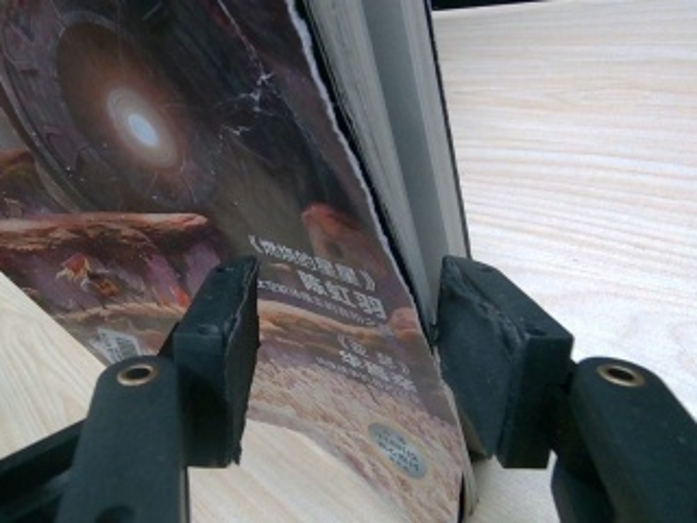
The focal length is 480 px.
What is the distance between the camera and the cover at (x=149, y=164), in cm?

10.9

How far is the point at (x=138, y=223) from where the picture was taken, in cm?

14.2

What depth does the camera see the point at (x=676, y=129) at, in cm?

29.1

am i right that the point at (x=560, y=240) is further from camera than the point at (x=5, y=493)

yes

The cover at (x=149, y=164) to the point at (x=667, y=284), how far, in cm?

22.2

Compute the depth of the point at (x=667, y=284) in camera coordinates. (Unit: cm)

22.2

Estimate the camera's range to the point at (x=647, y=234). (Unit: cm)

24.5

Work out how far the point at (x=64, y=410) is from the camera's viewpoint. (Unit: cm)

26.8

